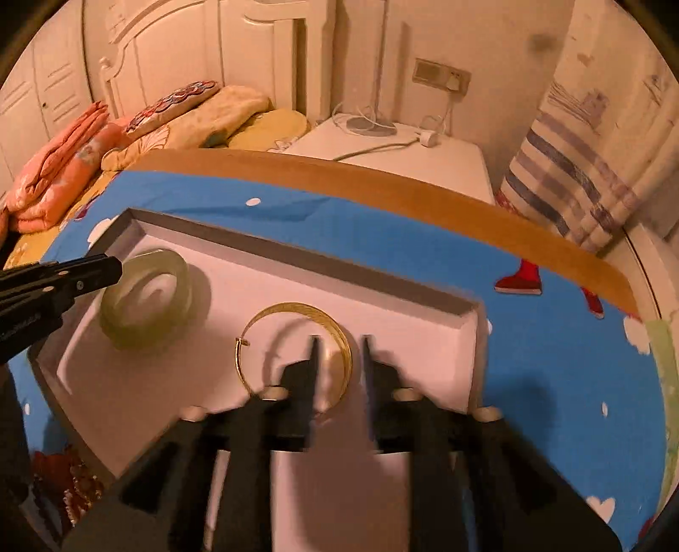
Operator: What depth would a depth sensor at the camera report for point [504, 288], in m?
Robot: 0.175 meters.
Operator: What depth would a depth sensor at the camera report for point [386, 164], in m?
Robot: 0.559 meters.
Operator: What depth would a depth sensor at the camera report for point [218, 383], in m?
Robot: 0.126 meters.
